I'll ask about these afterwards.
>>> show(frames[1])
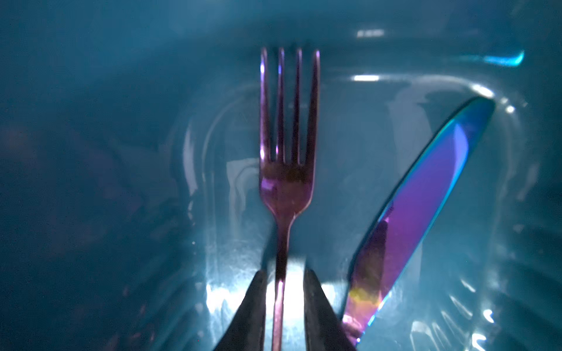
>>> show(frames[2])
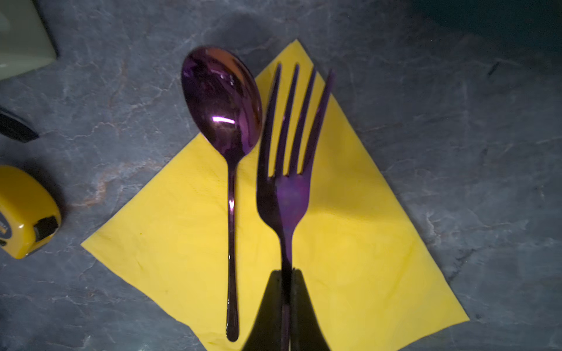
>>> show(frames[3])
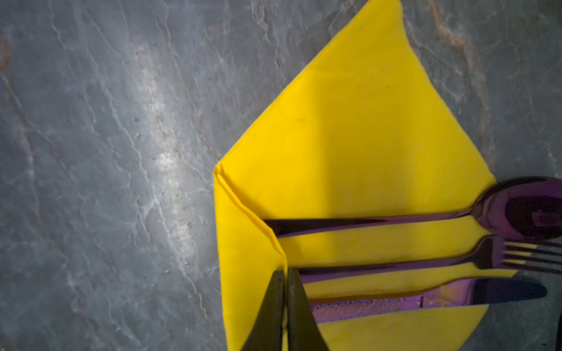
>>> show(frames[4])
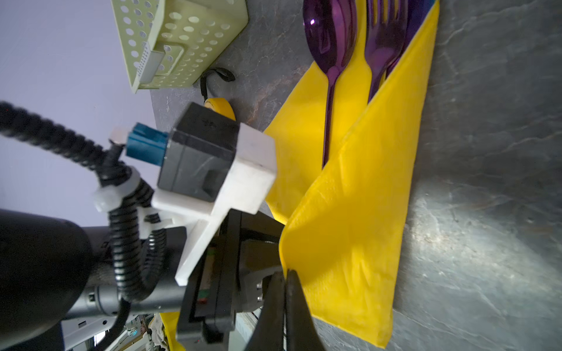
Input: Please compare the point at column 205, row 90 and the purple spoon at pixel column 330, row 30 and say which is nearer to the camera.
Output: The purple spoon at pixel column 330, row 30
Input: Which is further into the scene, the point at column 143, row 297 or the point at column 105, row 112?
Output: The point at column 105, row 112
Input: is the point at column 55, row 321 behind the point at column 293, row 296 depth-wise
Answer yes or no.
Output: Yes
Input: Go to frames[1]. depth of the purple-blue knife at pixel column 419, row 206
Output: About 82 millimetres
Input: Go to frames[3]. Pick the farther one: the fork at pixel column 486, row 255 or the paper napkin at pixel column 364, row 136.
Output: The fork
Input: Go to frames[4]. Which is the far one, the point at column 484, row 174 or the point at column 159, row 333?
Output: The point at column 159, row 333
